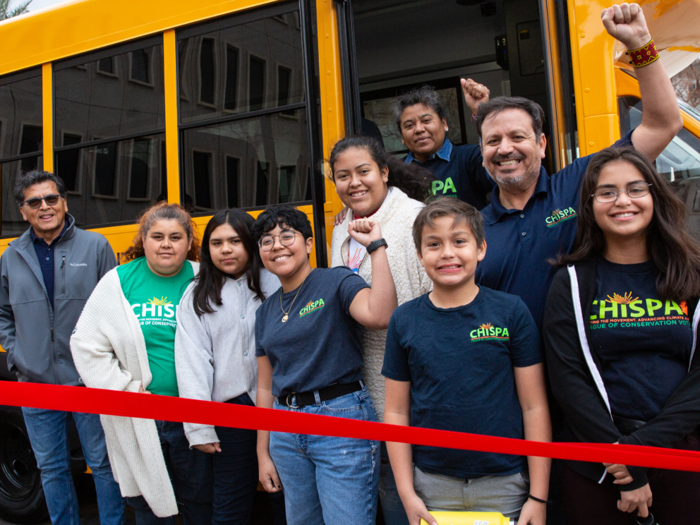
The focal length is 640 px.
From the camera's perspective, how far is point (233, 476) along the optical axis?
8.82 feet

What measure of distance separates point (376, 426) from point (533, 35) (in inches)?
136

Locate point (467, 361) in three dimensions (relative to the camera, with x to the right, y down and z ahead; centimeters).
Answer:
(35, 29, 190)

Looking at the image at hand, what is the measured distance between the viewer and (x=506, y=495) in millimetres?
1909

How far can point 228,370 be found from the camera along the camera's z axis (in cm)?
266

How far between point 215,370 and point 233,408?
2.96ft

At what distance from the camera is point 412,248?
233 centimetres

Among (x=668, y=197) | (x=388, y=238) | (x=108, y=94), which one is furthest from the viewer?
(x=108, y=94)

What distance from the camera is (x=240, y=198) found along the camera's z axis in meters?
3.14

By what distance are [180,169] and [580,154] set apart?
6.27 ft

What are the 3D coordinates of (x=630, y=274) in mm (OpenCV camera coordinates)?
(800, 35, 1842)

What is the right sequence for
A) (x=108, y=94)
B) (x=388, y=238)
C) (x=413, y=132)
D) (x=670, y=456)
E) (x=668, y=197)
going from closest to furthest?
1. (x=670, y=456)
2. (x=668, y=197)
3. (x=388, y=238)
4. (x=413, y=132)
5. (x=108, y=94)

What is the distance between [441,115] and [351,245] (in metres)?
0.83

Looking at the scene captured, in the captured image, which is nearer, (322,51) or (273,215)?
(273,215)

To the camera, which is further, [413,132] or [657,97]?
[413,132]

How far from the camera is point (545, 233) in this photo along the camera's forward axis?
2.08 meters

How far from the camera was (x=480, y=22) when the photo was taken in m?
4.84

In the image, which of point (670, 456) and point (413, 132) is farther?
point (413, 132)

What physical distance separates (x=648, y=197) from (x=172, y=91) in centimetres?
236

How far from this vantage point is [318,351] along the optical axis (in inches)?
89.2

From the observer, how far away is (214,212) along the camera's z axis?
3180 millimetres

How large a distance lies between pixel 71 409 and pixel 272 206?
3.82 ft

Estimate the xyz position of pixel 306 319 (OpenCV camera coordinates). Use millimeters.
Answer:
(-157, 204, 2311)
